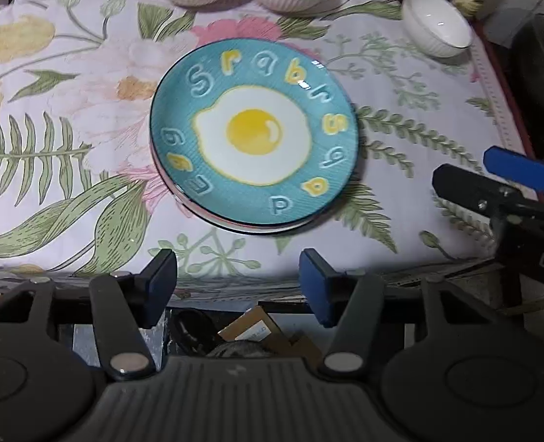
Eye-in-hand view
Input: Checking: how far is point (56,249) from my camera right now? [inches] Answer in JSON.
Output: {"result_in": 11.7}
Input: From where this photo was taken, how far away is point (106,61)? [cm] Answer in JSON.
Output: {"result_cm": 35.5}
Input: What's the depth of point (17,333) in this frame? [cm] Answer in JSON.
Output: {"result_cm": 6.0}
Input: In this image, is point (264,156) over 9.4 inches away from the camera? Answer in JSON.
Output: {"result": true}
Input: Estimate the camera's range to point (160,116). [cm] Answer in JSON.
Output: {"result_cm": 30.8}
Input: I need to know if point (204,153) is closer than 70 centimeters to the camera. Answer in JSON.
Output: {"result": true}
